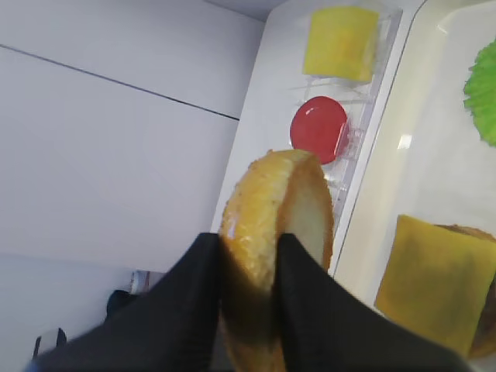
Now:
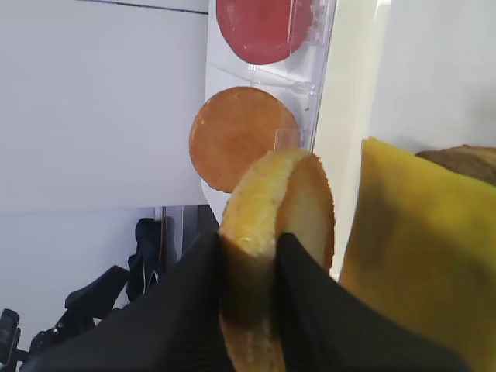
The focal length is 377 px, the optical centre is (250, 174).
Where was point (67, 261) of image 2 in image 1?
[30, 324]
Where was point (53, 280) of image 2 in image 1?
[9, 343]
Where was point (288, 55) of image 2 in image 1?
[329, 162]
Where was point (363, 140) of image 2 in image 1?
[399, 215]
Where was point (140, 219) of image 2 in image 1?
[115, 291]
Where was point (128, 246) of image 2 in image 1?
[96, 317]
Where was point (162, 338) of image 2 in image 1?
on the gripper
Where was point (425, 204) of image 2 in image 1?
[437, 249]
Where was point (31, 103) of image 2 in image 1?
[80, 163]
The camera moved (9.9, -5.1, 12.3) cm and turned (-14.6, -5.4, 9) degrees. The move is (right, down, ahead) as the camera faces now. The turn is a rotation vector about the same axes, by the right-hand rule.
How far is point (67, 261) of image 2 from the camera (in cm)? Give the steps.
In image 1: (30, 324)
Lens distortion: small
With the camera's turn undone = (30, 324) rotated by (14.6, 5.4, -9) degrees = (104, 243)
Parallax in x = 104 - 67 = 37 px
Pixels from centre = 104 - 250 = -146 px
Depth = (focal length · move right - pixels from centre · move ahead) / parallax = (377 · 9.9 - (-146) · 12.3) / 37 = (3732.3 - (-1795.8)) / 37 = 5528.1 / 37 = 149.4 cm
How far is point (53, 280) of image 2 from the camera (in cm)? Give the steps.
In image 1: (9, 343)
Lens distortion: small
With the camera's turn undone = (9, 343) rotated by (14.6, 5.4, -9) degrees = (91, 260)
Parallax in x = 91 - 53 = 38 px
Pixels from centre = 91 - 250 = -159 px
Depth = (focal length · move right - pixels from centre · move ahead) / parallax = (377 · 9.9 - (-159) · 12.3) / 38 = (3732.3 - (-1955.7)) / 38 = 5688 / 38 = 149.7 cm
